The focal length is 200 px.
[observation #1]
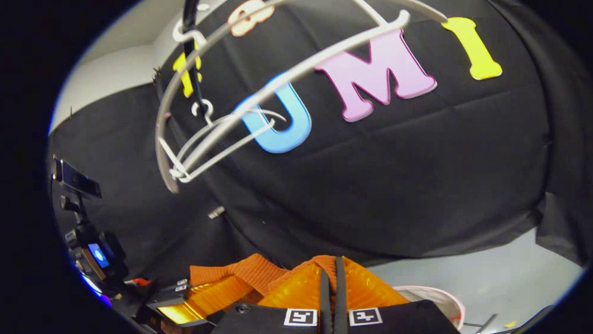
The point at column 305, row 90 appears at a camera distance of 62 centimeters.
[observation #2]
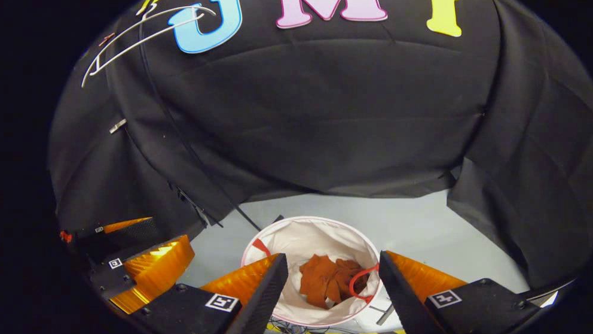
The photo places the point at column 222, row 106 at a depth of 65 centimeters.
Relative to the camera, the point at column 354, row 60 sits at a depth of 49 centimeters.
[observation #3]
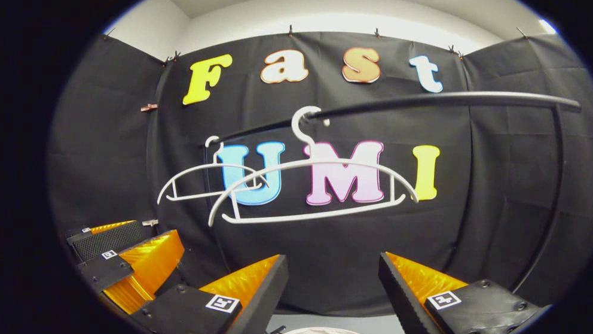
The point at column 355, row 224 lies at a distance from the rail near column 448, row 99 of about 74 centimeters.
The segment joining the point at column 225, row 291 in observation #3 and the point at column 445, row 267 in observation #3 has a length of 131 centimeters.
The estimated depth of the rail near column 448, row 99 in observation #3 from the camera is 14 centimeters.
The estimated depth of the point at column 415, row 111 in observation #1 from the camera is 49 centimeters.
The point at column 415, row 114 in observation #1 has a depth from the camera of 50 centimeters.
